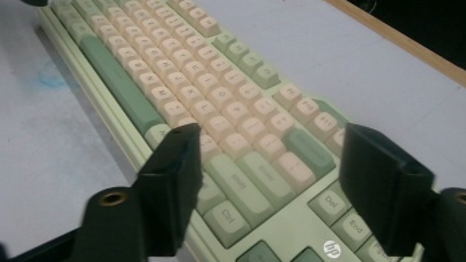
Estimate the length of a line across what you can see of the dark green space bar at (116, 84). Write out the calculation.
True size ≈ 1.7 cm
Edges: (109, 90), (128, 76)
Apparent size = √((128 − 109)² + (90 − 76)²) = 24 px
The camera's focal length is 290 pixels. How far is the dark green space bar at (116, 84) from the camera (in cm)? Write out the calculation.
Depth = focal length × true size ÷ apparent size = 290 × 1.7 ÷ 24 = 20.5 cm
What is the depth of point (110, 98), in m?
0.213
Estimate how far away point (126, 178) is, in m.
0.196
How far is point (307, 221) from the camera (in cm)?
17.3
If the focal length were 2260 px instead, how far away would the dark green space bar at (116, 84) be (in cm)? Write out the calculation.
Depth = focal length × true size ÷ apparent size = 2260 × 1.7 ÷ 24 = 160.1 cm
